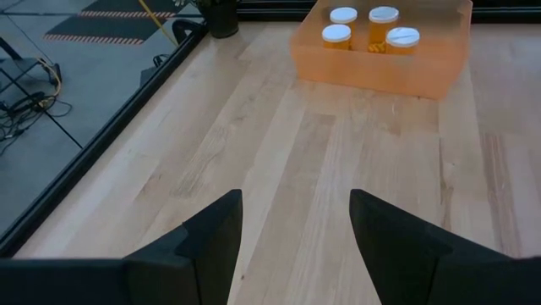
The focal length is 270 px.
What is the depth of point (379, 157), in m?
0.35
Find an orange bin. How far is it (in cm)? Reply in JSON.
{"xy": [419, 74], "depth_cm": 38.1}
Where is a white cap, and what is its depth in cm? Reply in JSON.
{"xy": [384, 13], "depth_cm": 44.7}
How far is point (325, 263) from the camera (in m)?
0.28
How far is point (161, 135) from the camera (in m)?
0.45
